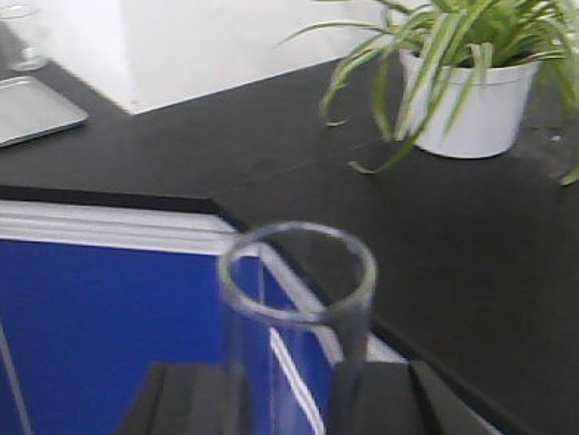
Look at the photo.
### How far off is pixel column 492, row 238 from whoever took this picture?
~79.4 centimetres

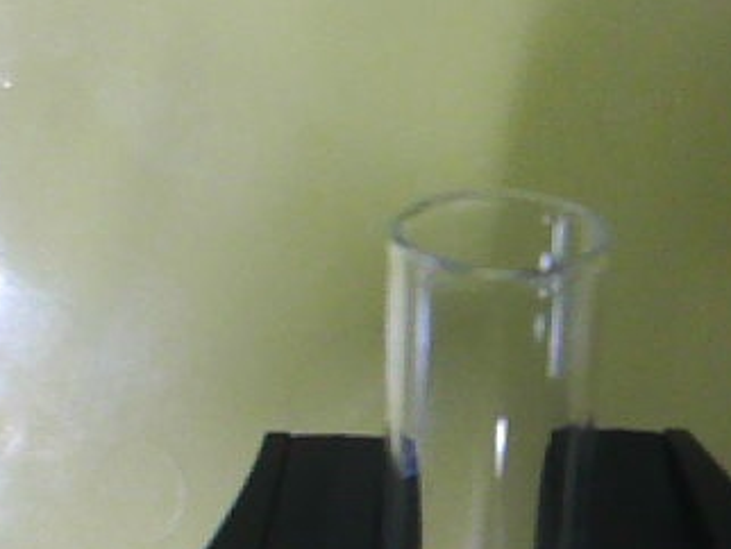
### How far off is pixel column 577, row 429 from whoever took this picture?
~10.7 centimetres

